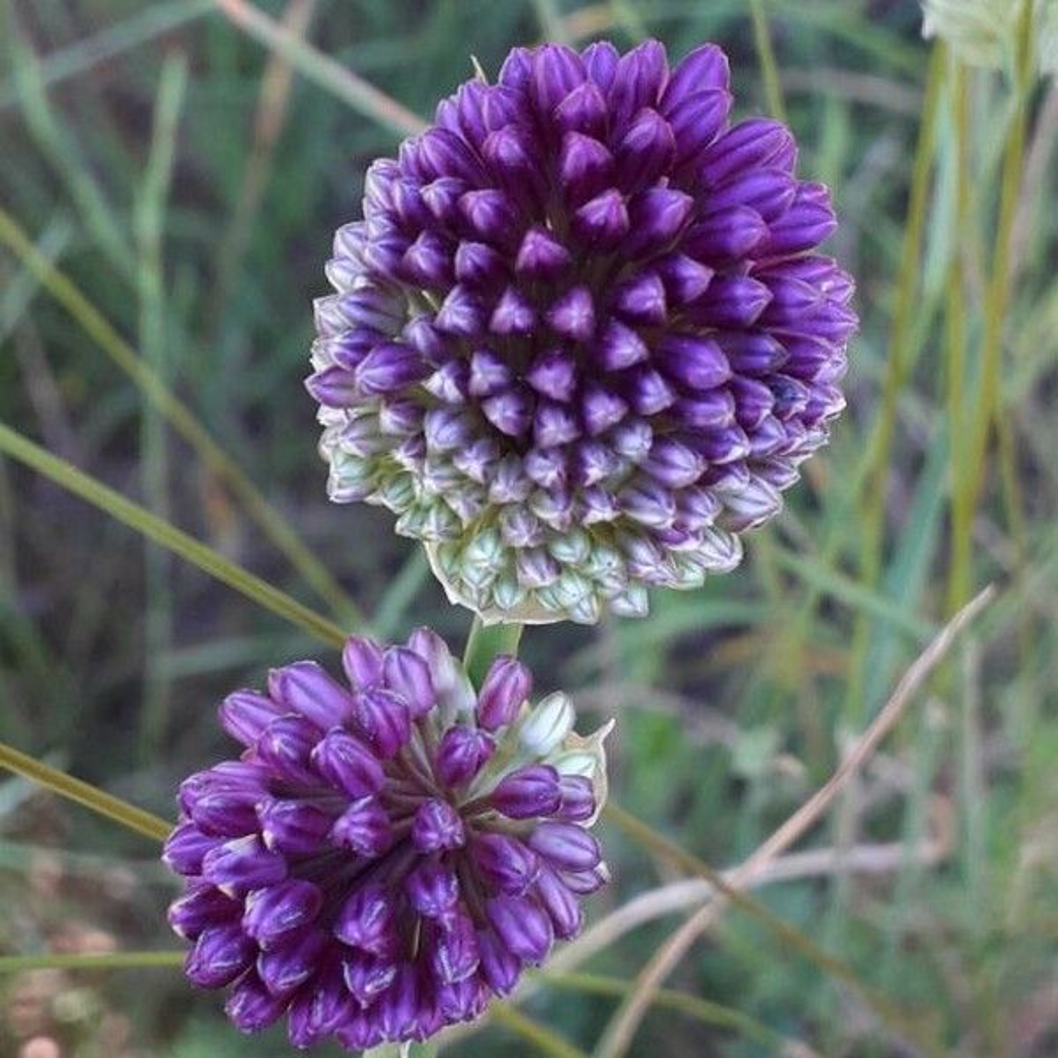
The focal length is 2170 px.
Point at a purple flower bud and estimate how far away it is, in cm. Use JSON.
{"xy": [746, 150], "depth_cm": 13.2}
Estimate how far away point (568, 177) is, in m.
0.129
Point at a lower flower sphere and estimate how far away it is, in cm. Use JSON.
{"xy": [387, 845], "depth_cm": 12.7}
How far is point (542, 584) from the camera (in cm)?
13.2
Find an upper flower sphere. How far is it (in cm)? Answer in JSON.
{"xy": [584, 332], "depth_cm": 12.7}
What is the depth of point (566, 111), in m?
0.130
